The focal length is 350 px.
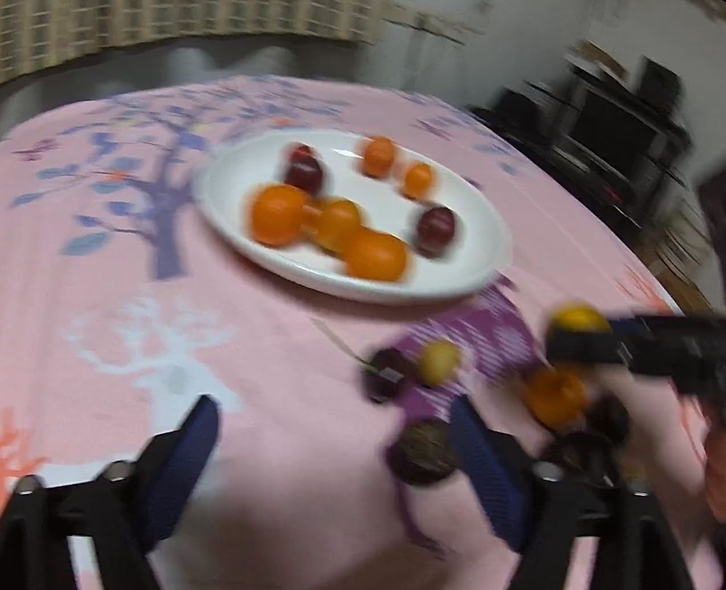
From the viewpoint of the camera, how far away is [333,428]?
16.2 centimetres

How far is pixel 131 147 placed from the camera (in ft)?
1.017

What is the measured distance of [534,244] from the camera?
338 millimetres

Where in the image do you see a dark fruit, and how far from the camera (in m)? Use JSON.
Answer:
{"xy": [420, 451], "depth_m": 0.146}

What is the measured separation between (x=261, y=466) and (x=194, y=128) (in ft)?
1.304

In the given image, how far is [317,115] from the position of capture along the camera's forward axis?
470mm

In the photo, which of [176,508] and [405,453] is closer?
[176,508]

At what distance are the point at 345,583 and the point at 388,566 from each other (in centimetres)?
2.0

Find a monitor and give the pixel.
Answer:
(618, 127)

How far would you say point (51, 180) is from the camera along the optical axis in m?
0.246

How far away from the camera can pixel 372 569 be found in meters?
0.116

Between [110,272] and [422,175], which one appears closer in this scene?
[110,272]

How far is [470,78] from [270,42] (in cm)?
78.5

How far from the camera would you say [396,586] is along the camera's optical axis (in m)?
0.111

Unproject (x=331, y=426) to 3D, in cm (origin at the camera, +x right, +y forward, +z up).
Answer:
(-1.5, 16.2, -6.4)

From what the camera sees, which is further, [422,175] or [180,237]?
[422,175]

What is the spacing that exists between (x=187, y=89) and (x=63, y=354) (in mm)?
534

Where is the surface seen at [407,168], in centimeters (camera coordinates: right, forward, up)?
(4.4, 32.3, 12.2)

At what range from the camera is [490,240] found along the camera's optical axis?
0.924ft
